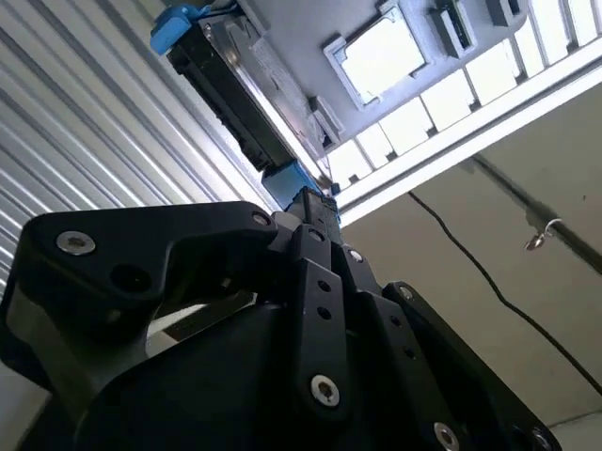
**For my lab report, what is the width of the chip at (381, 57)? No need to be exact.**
About 5 cm.

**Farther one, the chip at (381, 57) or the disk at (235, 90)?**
The chip, it's more distant.

